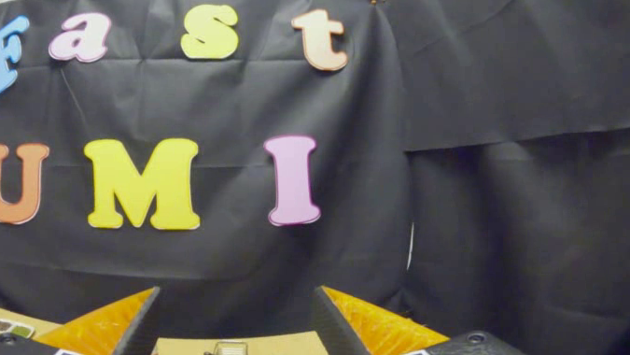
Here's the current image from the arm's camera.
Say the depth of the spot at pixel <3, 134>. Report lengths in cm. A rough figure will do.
Around 59 centimeters
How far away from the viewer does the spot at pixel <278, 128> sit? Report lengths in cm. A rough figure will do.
Around 94 centimeters
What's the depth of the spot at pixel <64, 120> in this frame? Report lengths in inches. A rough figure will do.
Around 28 inches
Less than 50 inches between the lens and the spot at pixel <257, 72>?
Yes
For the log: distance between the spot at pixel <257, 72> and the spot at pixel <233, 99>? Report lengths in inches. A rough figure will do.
Around 5 inches
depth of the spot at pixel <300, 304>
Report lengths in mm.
Around 966 millimeters
